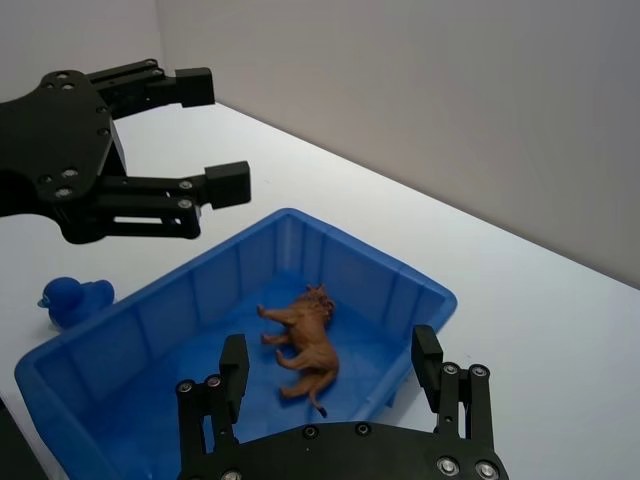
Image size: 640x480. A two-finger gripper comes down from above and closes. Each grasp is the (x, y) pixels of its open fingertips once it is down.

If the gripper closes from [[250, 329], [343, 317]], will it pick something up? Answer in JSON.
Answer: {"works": false, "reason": "blocked"}

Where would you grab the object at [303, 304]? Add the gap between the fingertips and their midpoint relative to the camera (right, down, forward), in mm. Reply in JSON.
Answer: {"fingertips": [[260, 365], [338, 341]], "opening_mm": 69, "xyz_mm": [-14, 92, 323]}

